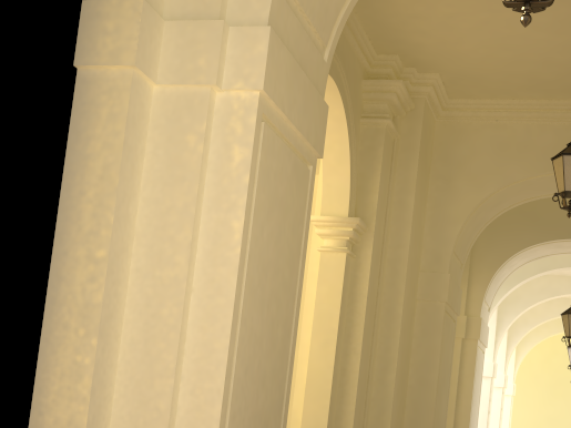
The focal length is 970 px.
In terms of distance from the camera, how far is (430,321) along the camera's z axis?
14.3 m

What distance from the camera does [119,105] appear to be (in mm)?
6251

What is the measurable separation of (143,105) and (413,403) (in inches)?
347

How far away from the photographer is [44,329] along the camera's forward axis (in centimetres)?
603

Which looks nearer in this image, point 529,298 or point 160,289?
point 160,289

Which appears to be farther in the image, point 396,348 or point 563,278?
point 563,278

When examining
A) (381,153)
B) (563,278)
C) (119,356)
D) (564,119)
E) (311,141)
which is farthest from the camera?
(563,278)

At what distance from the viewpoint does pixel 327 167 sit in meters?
12.8

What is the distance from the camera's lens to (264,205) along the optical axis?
6600mm

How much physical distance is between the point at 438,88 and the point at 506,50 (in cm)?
151

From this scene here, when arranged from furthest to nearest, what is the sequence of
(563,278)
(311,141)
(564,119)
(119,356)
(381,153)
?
(563,278)
(564,119)
(381,153)
(311,141)
(119,356)

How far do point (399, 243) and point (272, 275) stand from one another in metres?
7.08

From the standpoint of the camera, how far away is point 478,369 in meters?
18.8

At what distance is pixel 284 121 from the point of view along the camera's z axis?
6.92 meters

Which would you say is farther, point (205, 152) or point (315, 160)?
point (315, 160)

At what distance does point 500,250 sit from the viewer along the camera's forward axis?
18737 mm

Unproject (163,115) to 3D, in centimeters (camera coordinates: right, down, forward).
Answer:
(-79, -62, 648)

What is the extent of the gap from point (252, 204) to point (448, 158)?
883 cm

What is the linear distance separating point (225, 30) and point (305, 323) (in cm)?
703

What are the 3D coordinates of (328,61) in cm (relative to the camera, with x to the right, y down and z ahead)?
(34, -117, 782)

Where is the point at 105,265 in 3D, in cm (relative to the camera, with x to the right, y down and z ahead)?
(-111, 32, 601)

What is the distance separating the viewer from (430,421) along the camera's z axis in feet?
45.6

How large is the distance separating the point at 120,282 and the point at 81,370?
0.63 meters
